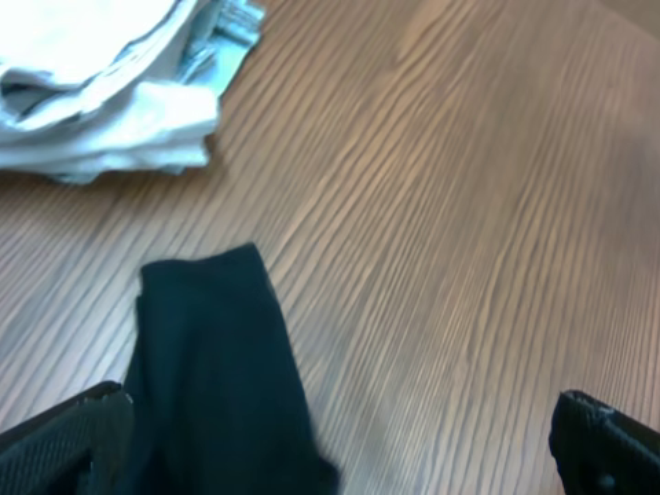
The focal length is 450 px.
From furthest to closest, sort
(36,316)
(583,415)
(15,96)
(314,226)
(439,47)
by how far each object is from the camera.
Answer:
(439,47) > (314,226) > (36,316) > (15,96) > (583,415)

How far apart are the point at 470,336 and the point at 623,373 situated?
14.5cm

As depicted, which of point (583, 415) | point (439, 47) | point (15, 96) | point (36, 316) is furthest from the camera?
point (439, 47)

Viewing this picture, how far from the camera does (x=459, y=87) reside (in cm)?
43.2

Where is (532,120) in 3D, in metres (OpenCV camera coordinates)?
(0.203, -0.128, 0.440)

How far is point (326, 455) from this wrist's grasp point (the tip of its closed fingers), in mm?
228

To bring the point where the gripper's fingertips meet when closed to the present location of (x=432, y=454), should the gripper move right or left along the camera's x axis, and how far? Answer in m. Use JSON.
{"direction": "right", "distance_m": 0.071}

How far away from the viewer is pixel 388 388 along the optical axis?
321mm

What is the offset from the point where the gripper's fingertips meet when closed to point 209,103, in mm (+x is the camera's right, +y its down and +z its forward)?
(-73, -120, 173)

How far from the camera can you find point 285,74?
0.39 metres

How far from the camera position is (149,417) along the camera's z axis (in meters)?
0.28

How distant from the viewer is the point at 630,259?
0.41 m

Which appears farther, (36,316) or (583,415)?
(36,316)

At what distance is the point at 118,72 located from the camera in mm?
255

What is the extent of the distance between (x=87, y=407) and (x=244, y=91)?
33.4cm

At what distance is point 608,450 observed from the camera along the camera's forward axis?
2.96 inches

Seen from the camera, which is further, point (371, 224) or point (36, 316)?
point (371, 224)

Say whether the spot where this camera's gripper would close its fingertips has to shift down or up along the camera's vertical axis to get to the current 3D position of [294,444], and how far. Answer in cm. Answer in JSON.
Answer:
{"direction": "down", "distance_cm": 9.6}

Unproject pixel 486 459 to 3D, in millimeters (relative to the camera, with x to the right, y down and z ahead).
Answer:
(114, 155, 320)

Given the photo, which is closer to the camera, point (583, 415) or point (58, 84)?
point (583, 415)

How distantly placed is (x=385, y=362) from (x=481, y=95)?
0.28 meters

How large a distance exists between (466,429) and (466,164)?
226mm

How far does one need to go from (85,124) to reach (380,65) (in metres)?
0.27

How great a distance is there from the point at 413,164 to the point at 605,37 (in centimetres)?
33.0

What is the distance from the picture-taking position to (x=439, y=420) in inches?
12.69

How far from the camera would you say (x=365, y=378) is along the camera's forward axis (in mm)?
320

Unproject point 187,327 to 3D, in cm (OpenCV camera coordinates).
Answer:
(-9.4, 5.3, 29.8)
